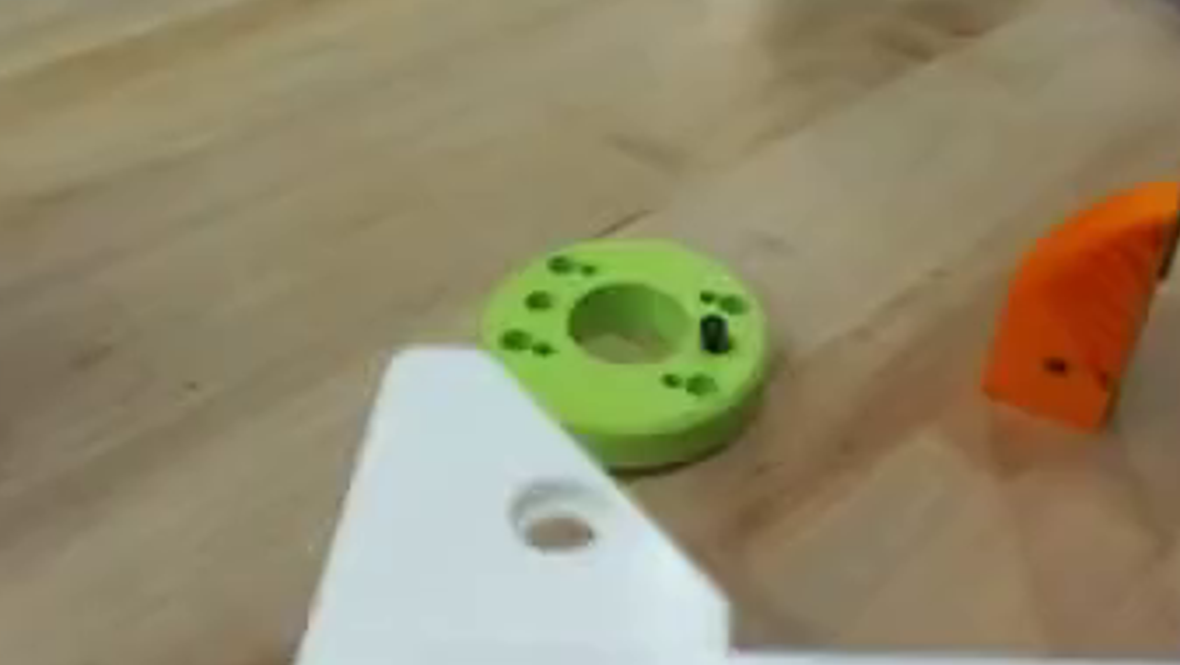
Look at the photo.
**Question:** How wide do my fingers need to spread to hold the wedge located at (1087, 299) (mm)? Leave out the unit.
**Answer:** 39

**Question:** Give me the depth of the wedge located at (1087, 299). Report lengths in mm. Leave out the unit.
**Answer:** 380

